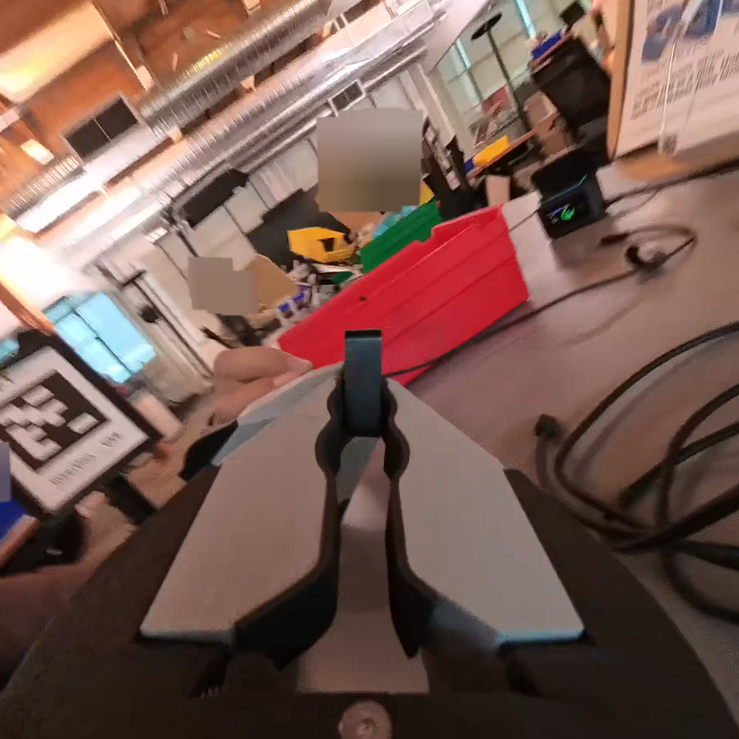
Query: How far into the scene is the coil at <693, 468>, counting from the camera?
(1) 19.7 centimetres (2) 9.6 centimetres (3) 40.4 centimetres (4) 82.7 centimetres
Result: (1)
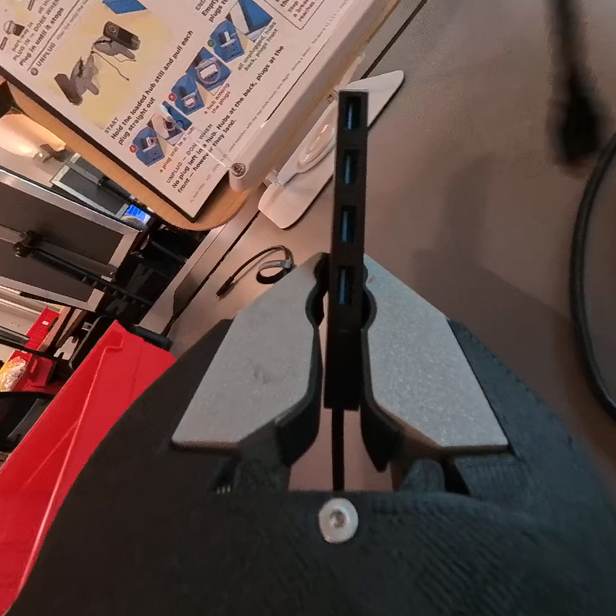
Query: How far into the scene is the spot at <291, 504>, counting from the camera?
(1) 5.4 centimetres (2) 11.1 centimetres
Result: (1)
